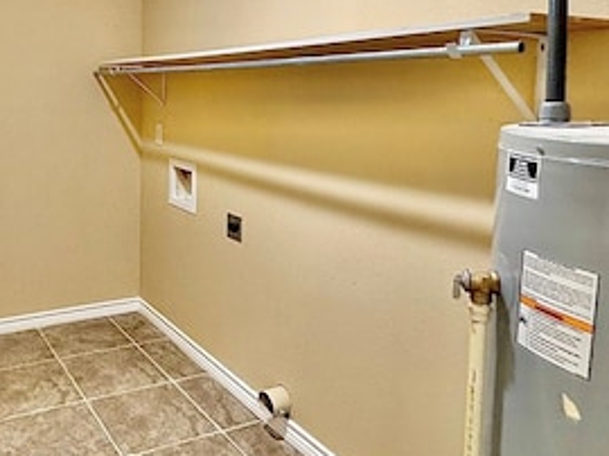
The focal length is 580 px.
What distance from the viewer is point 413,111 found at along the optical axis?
5.97 ft

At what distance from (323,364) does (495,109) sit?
1.07 m

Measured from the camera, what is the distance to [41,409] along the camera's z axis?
2376mm

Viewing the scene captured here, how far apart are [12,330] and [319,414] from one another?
5.88ft

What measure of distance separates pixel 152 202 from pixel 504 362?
245 cm

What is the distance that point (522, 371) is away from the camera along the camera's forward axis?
105cm

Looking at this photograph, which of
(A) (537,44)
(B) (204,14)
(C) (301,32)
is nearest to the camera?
(A) (537,44)

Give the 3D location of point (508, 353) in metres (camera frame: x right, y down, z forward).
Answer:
(0.29, 0.18, 1.07)

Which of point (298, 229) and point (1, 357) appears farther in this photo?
point (1, 357)

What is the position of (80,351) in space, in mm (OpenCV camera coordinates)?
(-1168, 640, 2908)

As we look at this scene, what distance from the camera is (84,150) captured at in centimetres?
305

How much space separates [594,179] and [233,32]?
185 cm

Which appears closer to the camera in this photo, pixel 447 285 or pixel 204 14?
pixel 447 285

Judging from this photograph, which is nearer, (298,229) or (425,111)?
(425,111)

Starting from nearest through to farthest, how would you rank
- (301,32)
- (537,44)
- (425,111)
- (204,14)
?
(537,44) → (425,111) → (301,32) → (204,14)

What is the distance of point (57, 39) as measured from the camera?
2815mm

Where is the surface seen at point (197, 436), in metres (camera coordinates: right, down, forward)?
(-0.45, 0.81, 2.37)

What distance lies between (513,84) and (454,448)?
994 mm

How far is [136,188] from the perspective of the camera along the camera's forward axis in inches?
130

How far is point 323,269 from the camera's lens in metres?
2.18

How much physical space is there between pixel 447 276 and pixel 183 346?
168 centimetres

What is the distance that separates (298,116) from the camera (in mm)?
2184

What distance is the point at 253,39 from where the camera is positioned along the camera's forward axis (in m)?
2.34
